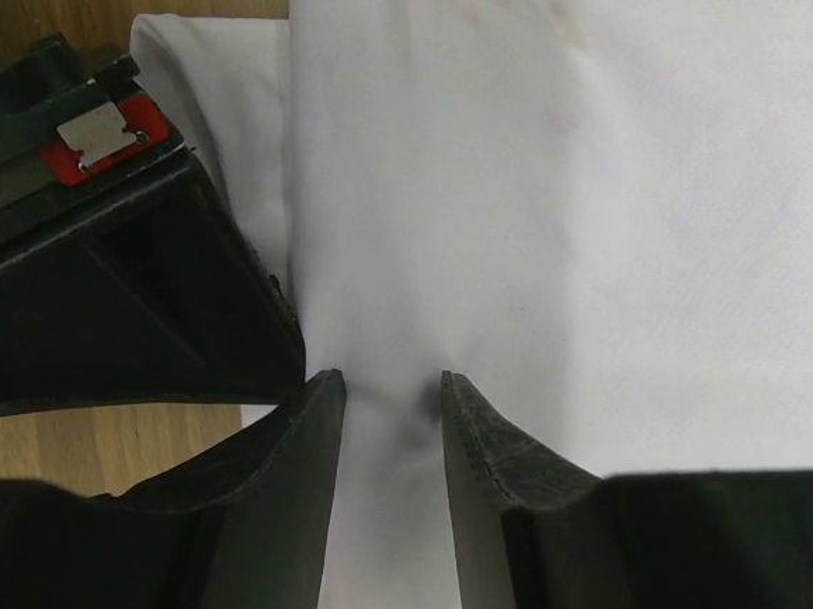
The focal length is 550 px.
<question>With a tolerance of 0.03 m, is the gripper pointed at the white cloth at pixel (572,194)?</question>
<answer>No</answer>
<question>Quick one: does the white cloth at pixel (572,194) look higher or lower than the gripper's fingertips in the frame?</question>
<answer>Higher</answer>
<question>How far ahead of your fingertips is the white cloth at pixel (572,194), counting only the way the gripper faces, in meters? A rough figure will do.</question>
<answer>0.04 m</answer>
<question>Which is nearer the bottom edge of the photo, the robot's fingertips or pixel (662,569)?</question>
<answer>Pixel (662,569)</answer>
